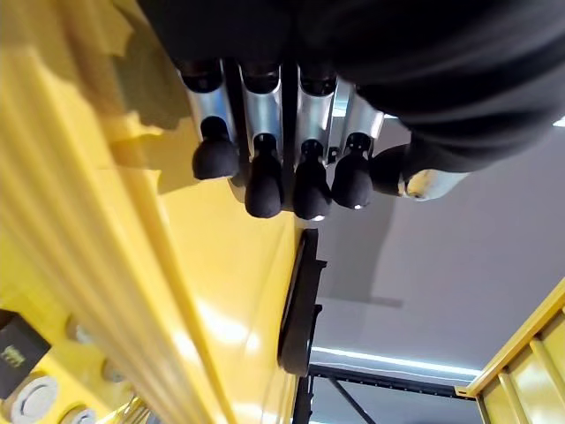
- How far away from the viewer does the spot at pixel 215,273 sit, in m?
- roughly 0.161 m
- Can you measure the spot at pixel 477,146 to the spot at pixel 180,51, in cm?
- roughly 7.3 cm
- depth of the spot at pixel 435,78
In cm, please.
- roughly 4.7 cm
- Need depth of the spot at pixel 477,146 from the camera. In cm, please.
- roughly 6.1 cm
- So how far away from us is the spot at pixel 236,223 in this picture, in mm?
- roughly 186 mm
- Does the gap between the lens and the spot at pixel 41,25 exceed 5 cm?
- yes
